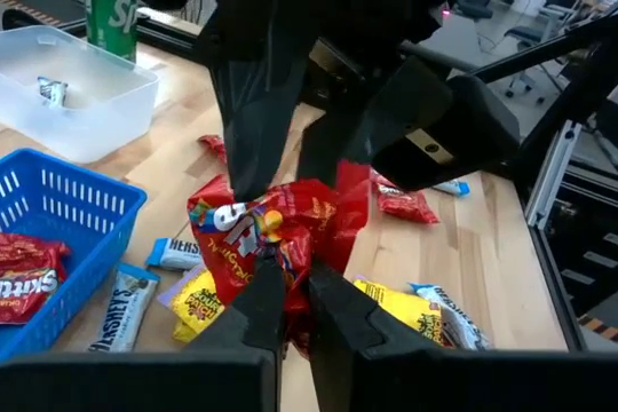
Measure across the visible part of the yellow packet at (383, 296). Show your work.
Actual size ≈ 7.5 cm
Endpoints: (353, 281), (440, 325)
Size in the image = sqrt((440 - 353)^2 + (325 - 281)^2) = 97 px
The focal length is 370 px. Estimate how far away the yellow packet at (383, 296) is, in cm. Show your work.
Distance = focal length * actual size / size in the image = 370 * 7.5 / 97 = 28.6 cm
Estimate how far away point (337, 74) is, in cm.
15.7
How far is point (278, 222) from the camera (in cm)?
10.3
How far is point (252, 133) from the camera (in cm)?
11.5
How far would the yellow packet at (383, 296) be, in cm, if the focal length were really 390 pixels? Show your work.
Distance = focal length * actual size / size in the image = 390 * 7.5 / 97 = 30.2 cm
